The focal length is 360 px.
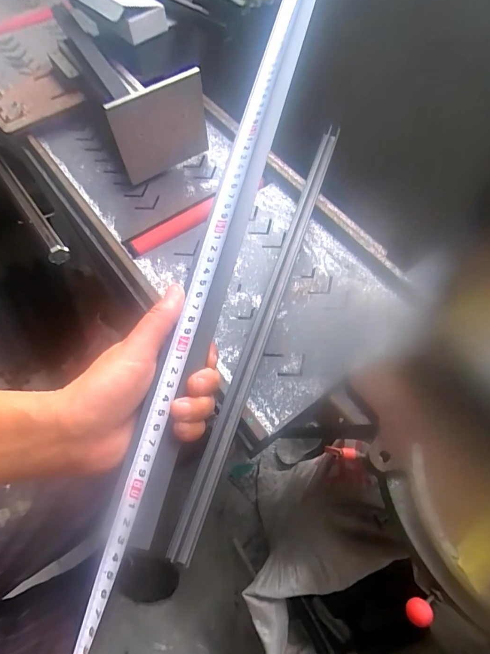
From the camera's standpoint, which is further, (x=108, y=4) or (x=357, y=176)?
(x=357, y=176)

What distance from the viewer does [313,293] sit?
64.4 centimetres

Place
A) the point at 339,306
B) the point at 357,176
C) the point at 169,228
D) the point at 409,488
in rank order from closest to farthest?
the point at 409,488 → the point at 339,306 → the point at 169,228 → the point at 357,176

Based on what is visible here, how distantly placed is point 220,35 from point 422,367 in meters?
0.847

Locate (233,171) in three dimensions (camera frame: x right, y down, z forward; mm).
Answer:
(-9, -130, 313)

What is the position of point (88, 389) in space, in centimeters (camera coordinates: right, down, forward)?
(-9.6, 3.9, 22.2)

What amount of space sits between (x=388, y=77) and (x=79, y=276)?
48.02 inches

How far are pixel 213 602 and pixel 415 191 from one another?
129.5 cm

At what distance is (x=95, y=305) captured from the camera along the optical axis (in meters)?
1.503

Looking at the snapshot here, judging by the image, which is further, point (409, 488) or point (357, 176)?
point (357, 176)

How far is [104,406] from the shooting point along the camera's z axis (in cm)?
22.2

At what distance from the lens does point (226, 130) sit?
85.5cm

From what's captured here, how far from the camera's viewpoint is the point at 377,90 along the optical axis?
0.945 metres

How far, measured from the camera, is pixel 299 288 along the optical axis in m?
0.643

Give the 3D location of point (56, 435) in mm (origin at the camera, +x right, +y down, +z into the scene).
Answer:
(-113, 66, 215)

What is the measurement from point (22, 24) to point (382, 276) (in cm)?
126.2

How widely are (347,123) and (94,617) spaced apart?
1230 millimetres

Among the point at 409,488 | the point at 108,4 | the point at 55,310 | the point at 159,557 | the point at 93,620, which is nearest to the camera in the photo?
the point at 93,620

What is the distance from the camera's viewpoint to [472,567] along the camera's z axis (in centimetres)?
43.0

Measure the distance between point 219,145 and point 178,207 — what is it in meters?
0.204

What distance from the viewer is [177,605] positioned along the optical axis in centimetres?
96.8

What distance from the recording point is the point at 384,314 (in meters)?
0.615

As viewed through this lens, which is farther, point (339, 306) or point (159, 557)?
point (159, 557)
